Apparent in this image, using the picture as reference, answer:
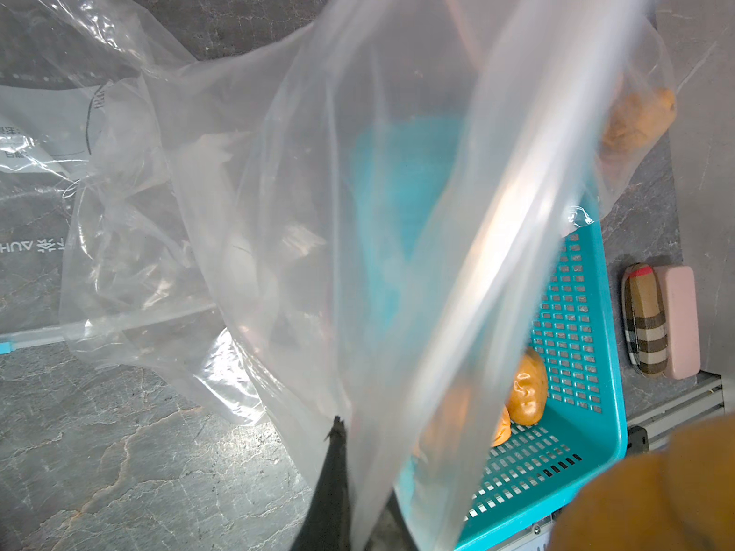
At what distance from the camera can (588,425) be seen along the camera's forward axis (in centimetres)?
36.6

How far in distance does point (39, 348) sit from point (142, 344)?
7.6 cm

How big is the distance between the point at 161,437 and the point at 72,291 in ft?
0.482

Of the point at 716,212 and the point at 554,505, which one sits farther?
the point at 716,212

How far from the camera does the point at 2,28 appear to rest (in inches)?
8.71

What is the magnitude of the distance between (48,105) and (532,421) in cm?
55.4

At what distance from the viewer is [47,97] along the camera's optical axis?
24.5 centimetres

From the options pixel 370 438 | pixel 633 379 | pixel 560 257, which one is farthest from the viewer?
pixel 633 379

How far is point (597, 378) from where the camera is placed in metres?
0.354

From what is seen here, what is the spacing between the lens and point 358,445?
0.083 m

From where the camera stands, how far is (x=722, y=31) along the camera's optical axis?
519mm

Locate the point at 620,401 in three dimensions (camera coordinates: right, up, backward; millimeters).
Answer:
(266, -124, -346)

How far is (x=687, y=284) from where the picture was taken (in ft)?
1.696

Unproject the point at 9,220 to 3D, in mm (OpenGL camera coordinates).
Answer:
(-298, 43, -246)

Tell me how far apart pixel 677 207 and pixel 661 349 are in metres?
0.277

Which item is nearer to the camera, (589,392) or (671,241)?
(589,392)

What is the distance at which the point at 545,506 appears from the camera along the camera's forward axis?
311 millimetres

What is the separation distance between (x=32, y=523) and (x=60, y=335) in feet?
0.488

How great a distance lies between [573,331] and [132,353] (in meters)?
0.456

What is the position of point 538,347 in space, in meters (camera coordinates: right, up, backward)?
(0.213, -0.084, -0.405)

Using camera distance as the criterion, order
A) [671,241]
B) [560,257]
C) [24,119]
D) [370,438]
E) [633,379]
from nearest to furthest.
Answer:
[370,438], [24,119], [560,257], [633,379], [671,241]

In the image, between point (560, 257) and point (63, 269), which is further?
point (560, 257)

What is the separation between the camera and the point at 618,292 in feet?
1.655
